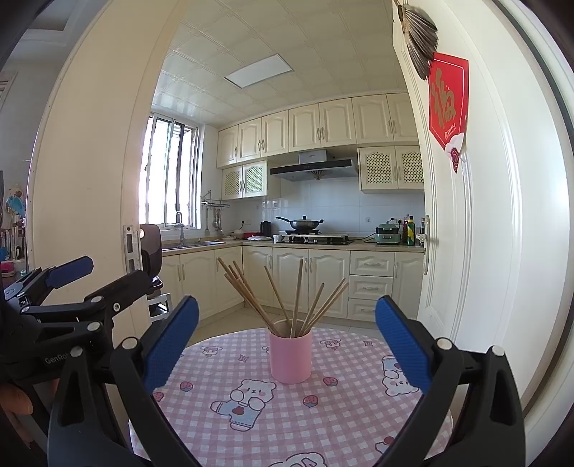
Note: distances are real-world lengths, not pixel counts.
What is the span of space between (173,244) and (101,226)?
199.7 centimetres

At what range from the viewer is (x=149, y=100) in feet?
1.338

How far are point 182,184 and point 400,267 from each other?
2.487 metres

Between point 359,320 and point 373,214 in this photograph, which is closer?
point 359,320

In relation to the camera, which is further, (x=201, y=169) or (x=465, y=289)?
(x=201, y=169)

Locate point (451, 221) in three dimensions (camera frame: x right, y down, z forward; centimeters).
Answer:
(50.0, -3.6, 53.6)

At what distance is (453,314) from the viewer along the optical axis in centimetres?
44.9

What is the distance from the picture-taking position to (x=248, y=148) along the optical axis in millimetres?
2515

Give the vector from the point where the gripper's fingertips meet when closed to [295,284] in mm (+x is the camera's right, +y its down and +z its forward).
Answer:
(85, 465, 2021)

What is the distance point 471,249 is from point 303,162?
2007 mm

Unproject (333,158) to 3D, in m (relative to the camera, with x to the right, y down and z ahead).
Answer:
(0.511, -0.811, 2.279)

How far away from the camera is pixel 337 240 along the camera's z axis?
2114 mm

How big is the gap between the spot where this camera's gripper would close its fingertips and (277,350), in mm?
274

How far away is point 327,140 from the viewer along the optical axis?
6.739 ft

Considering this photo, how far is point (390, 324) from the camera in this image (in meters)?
0.087

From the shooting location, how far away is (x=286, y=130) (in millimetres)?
2254

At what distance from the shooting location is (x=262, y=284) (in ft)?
7.660

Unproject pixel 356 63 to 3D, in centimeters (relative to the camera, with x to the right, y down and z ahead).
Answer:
(57.6, -140.8, 136.1)

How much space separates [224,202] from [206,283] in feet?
4.339

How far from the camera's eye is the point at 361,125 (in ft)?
6.166

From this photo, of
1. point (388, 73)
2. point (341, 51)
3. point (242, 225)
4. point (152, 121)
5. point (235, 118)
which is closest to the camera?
point (341, 51)

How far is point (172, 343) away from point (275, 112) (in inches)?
104.99

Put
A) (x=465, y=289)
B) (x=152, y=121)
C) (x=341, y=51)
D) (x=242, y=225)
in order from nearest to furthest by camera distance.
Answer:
(x=465, y=289) < (x=341, y=51) < (x=152, y=121) < (x=242, y=225)

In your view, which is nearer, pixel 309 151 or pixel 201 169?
pixel 309 151

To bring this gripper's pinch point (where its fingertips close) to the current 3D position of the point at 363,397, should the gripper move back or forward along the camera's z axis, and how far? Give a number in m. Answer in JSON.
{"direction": "forward", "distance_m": 0.156}

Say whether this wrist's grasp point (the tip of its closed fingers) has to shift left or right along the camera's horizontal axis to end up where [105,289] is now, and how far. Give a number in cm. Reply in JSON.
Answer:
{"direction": "left", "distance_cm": 10.5}

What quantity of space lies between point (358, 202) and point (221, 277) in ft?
5.379
